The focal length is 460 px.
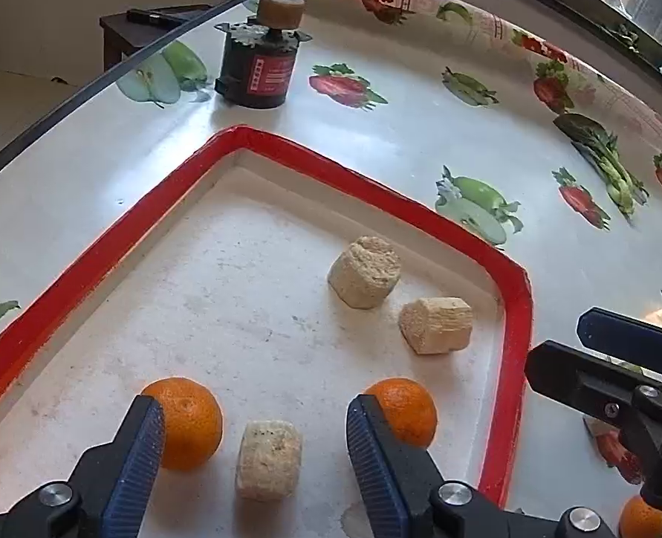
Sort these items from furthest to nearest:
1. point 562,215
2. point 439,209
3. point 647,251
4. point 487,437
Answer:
point 647,251 → point 562,215 → point 439,209 → point 487,437

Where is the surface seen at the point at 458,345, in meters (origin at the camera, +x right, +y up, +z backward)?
(0.066, -0.038, -0.225)

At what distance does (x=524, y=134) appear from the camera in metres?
0.482

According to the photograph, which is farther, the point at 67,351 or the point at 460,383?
the point at 460,383

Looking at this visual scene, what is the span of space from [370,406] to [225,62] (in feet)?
0.989

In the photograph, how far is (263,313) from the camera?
22.0cm

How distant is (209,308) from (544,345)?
149 millimetres

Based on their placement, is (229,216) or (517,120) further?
(517,120)

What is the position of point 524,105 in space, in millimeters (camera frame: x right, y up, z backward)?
(267, 218, -554)

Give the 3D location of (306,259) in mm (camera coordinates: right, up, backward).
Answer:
(-13, 5, -251)

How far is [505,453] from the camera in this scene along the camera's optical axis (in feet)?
0.602

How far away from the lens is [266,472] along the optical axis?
0.492 feet

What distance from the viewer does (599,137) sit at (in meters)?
0.510

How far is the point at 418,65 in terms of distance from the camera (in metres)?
0.516

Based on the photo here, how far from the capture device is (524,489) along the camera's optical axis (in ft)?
0.667

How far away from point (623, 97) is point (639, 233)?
0.277 m

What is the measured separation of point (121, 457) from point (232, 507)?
0.304 ft

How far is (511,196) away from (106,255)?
325 mm

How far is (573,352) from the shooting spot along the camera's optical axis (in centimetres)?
13.7

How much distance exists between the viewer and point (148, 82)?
0.302 m

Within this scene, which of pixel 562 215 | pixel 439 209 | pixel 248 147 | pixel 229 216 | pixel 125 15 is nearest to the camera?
pixel 229 216

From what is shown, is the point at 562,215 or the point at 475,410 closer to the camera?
the point at 475,410

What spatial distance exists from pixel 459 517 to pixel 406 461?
2.0cm
